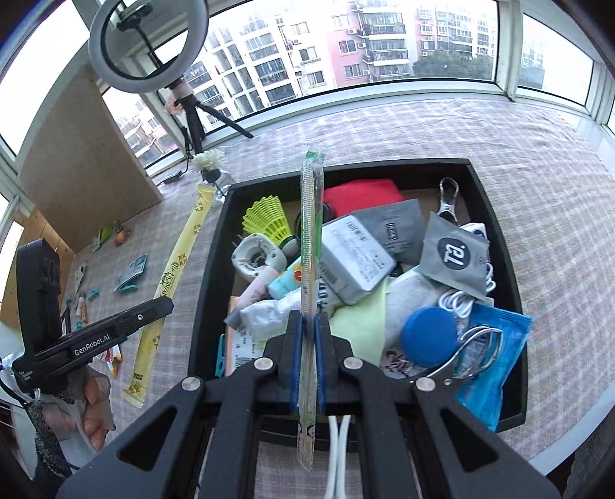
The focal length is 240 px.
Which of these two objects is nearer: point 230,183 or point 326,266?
point 326,266

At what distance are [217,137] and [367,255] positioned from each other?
0.50 metres

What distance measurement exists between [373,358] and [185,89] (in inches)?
18.83

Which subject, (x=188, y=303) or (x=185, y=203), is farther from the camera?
(x=185, y=203)

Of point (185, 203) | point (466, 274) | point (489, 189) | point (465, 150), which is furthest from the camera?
point (185, 203)

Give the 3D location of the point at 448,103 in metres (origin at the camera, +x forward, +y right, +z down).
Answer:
(0.385, 0.320, -0.349)

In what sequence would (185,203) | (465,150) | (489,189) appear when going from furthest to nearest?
(185,203) → (465,150) → (489,189)

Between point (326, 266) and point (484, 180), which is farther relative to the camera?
point (484, 180)

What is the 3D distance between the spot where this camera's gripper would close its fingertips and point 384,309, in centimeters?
7.5

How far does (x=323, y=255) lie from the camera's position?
187 mm

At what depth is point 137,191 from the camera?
1.428ft

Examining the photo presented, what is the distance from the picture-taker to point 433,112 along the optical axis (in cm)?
37.8

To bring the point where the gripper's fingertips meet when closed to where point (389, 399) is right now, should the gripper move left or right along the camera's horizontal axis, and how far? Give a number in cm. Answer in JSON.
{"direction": "right", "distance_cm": 2.4}

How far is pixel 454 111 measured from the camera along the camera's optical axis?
1.207 feet

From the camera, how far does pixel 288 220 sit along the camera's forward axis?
0.33 metres

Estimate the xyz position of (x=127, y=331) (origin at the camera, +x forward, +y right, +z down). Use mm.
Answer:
(135, -138, 58)

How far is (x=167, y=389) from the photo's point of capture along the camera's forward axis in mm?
258

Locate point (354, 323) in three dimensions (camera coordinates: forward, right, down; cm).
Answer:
(17.6, 3.6, 5.2)

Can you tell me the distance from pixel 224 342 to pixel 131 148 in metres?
0.46

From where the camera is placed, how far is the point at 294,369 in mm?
77

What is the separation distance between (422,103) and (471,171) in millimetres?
285

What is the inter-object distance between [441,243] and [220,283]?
255 mm

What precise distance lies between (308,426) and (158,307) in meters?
0.17

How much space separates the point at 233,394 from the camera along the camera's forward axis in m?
0.06

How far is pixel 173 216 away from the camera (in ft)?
1.39

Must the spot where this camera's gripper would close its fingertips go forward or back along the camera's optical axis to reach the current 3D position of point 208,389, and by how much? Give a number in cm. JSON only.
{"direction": "back", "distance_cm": 6.1}

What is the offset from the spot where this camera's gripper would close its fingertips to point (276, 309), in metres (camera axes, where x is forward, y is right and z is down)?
(0.058, -0.026, 0.007)
